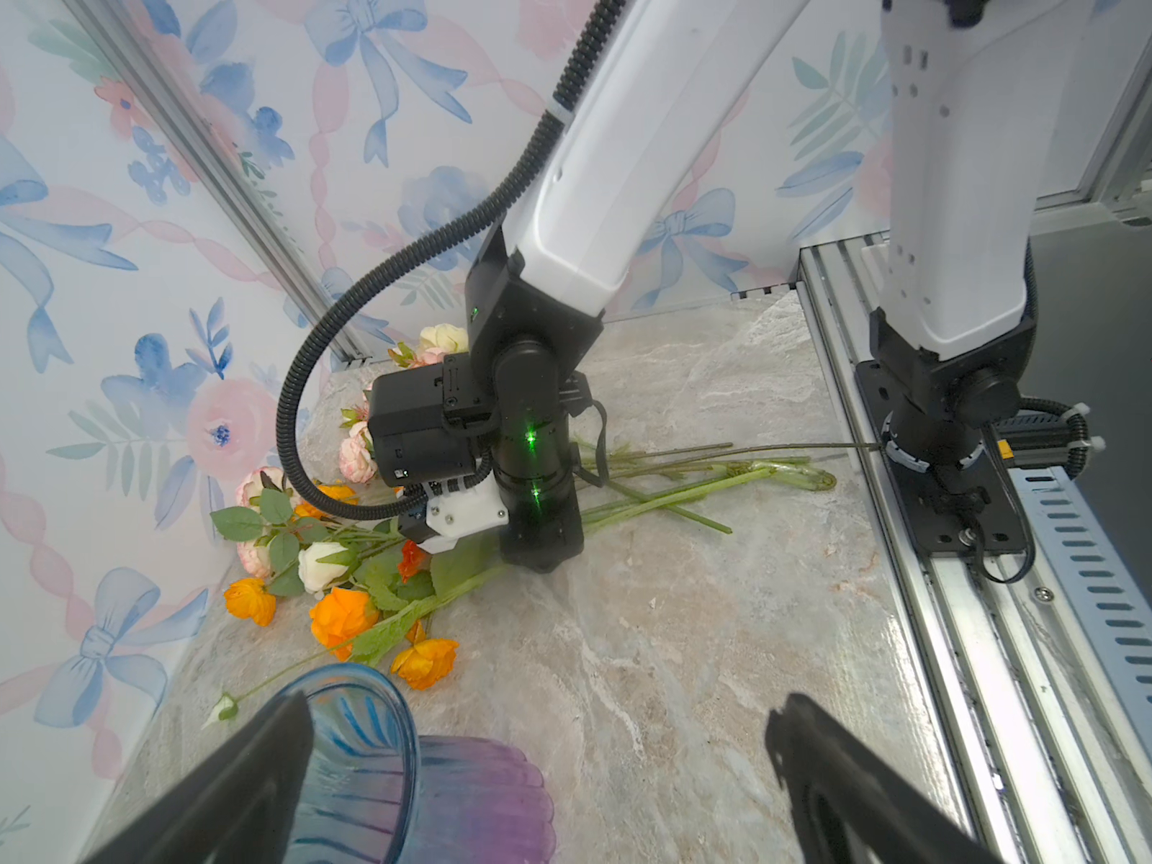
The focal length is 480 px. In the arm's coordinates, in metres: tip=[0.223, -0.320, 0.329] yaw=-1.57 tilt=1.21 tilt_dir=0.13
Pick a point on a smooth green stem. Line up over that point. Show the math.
Smooth green stem: at (631, 493)
Spot straight below the gripper: (695, 847)
Offset right in the image: about -0.005 m
Offset up in the image: about 0.263 m
Image right, in the arm's axes = (cos(yaw), sin(yaw)) = (cos(-1.57), sin(-1.57)) = (0.001, -1.000)
Image up, in the arm's axes = (-sin(yaw), cos(yaw)) = (1.000, 0.001)
Move = offset right * image right + offset up * image up = -0.005 * (0.001, -1.000) + 0.263 * (1.000, 0.001) = (0.263, 0.005) m
New position = tip + move = (0.223, -0.320) + (0.263, 0.005) = (0.486, -0.315) m
Length of the move = sqrt(0.263^2 + 0.005^2) = 0.263 m
Already lined up (within 0.02 m)? 0.263 >= 0.02, so no
